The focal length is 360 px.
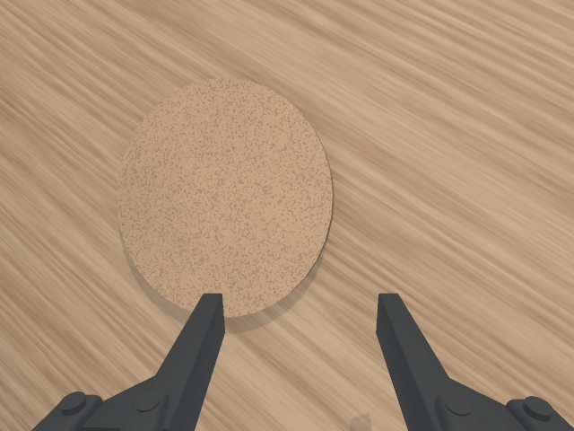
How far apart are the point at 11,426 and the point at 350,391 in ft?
0.622

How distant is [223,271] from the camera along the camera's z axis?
15.5 centimetres

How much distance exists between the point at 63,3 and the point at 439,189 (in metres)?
0.201

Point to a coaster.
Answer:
[225,196]

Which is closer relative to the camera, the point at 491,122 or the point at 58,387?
the point at 491,122

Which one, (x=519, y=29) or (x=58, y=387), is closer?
(x=519, y=29)

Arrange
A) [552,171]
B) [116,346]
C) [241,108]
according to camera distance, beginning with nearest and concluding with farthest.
[552,171]
[241,108]
[116,346]

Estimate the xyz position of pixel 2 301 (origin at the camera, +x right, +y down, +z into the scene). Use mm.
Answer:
(-156, 47, 199)

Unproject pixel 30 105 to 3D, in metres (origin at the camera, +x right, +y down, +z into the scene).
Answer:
(-0.135, -0.058, 0.191)

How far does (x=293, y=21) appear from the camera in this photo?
0.148 m

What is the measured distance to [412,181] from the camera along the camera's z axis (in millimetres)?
136

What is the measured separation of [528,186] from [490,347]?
0.191ft

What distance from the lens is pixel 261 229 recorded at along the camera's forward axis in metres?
0.150

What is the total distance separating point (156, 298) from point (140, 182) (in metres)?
0.054

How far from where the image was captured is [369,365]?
142 millimetres

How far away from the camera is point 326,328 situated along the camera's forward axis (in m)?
0.146

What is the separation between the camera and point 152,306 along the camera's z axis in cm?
17.0

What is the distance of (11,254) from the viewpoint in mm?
197
